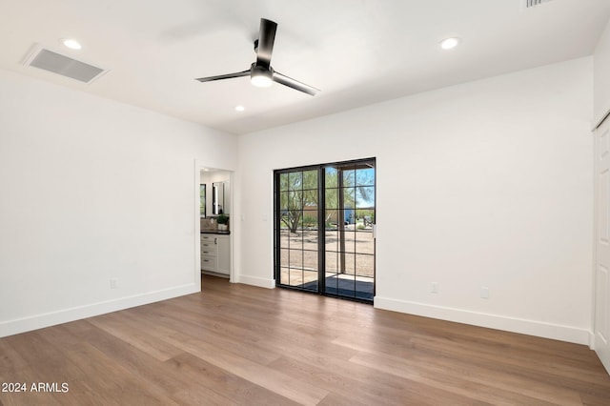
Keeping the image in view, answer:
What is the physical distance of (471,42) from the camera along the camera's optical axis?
278 centimetres

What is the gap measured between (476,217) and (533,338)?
1.33 metres

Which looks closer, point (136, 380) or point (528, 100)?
point (136, 380)

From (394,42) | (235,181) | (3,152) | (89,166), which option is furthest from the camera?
(235,181)

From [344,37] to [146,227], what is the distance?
3.72 m

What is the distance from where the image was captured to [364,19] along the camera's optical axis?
246 cm

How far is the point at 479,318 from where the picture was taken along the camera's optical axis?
3.53 metres

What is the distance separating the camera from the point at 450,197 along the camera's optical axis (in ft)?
12.4

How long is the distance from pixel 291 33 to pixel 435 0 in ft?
3.71

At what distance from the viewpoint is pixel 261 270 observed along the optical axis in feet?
18.5

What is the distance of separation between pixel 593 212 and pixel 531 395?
1.92m

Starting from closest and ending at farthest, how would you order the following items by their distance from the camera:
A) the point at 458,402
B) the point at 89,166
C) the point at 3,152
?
the point at 458,402 < the point at 3,152 < the point at 89,166

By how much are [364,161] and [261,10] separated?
2.66 meters

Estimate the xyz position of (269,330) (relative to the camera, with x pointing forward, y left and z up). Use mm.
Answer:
(3453, 398, -1416)

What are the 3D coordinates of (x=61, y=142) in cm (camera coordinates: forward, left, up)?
(373, 293, 73)

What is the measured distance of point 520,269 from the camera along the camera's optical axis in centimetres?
334

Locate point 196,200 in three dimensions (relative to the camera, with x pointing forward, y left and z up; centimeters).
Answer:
(521, 182, 4)

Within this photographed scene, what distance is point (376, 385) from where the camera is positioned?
2.33 metres

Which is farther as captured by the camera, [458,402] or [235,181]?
[235,181]

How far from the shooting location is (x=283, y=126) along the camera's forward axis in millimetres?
5422

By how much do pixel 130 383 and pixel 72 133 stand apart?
10.1 ft

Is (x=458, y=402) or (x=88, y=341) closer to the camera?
(x=458, y=402)

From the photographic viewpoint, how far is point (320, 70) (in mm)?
3320
